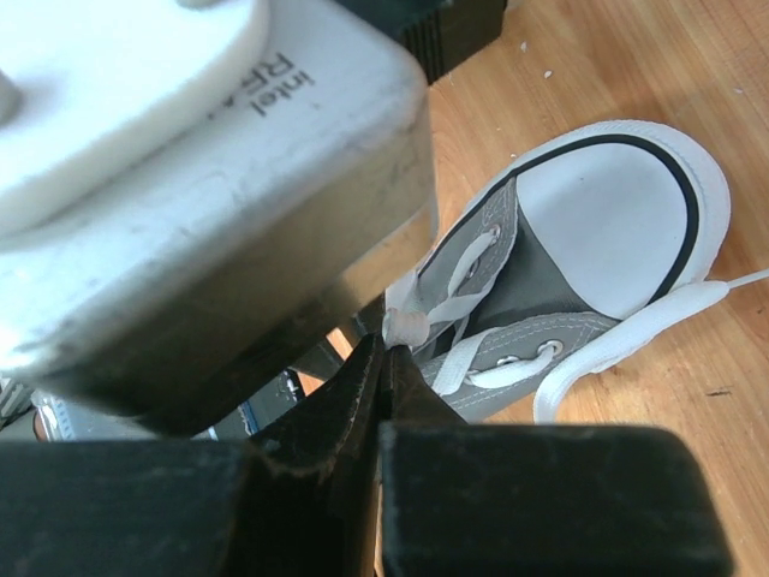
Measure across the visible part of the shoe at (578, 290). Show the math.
True size ≈ 8.7 cm
Endpoints: (502, 172), (623, 359)
Apparent size = sqrt((623 - 502)^2 + (359 - 172)^2) = 223 px
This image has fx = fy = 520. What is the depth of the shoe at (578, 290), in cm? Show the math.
Depth = focal length * true size / apparent size = 520 * 8.7 / 223 = 20.3 cm
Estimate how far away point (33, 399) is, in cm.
73.1
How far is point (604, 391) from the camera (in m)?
0.228
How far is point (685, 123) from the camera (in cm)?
19.5
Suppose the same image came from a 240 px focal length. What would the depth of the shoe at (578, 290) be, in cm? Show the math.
Depth = focal length * true size / apparent size = 240 * 8.7 / 223 = 9.4 cm
